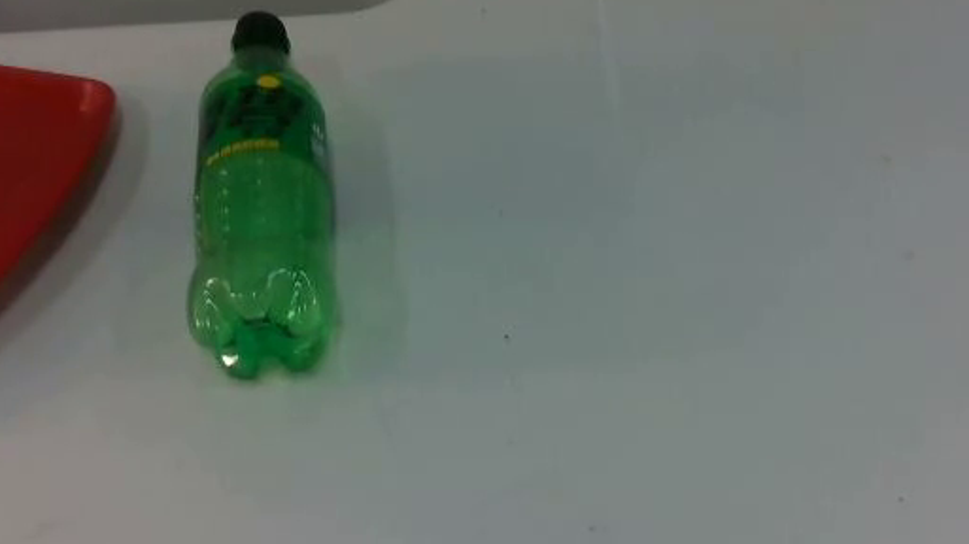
Prompt: Swinging the camera to the right, is the bottle at column 261, row 293 lost from view earlier or later than the middle of the current shot?
Response: earlier

Prompt: To get the red tray at column 14, row 133 out of the picture by the longest sideways route, do I slide it right or left?
Response: right

Prompt: For a grab at the centre of this view, which way should the robot correct to get the red tray at column 14, row 133, left or right?
Response: left

